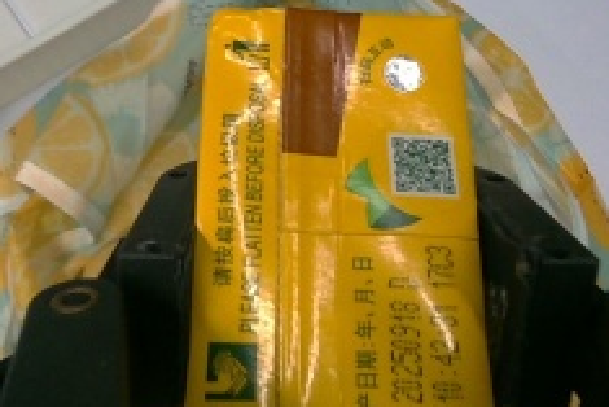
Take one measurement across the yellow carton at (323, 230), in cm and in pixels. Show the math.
Real size: about 4.0 cm
Edges: (198, 230), (475, 230)
Size in the image = 475 - 198 = 277 px
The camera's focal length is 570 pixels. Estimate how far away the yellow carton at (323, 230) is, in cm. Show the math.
Depth = focal length * real size / size in the image = 570 * 4.0 / 277 = 8.2 cm
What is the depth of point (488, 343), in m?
0.08
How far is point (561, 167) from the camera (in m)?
0.24
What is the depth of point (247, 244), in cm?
8.0
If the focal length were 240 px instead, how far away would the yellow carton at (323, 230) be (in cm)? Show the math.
Depth = focal length * real size / size in the image = 240 * 4.0 / 277 = 3.5 cm
